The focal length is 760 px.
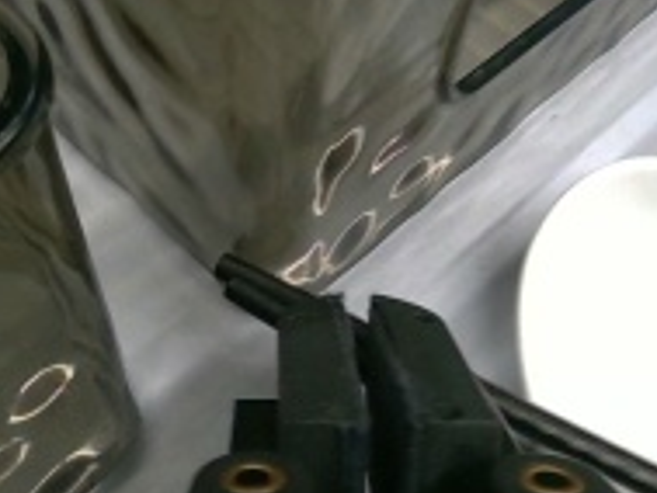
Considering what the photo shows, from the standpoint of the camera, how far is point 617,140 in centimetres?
16.5

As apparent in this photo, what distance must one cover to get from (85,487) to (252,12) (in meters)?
0.076

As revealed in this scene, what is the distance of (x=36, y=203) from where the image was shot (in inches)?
2.47

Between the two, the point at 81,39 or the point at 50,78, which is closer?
the point at 50,78

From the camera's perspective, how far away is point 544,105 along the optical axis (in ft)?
0.555

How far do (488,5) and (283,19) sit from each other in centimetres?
11.7

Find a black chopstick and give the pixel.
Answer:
(627, 477)

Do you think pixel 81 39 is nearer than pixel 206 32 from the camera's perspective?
No

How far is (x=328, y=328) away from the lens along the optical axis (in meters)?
0.095

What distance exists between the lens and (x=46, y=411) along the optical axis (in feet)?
0.285

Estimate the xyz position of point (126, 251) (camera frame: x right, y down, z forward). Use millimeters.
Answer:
(-38, 1, 139)

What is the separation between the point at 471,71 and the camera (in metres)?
0.126

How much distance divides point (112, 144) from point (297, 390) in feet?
0.235

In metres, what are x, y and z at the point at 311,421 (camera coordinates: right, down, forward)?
(-0.002, 0.017, 0.073)

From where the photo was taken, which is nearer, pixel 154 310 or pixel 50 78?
pixel 50 78

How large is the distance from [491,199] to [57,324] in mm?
99

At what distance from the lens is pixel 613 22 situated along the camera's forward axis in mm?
165

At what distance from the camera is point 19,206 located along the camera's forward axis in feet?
0.199
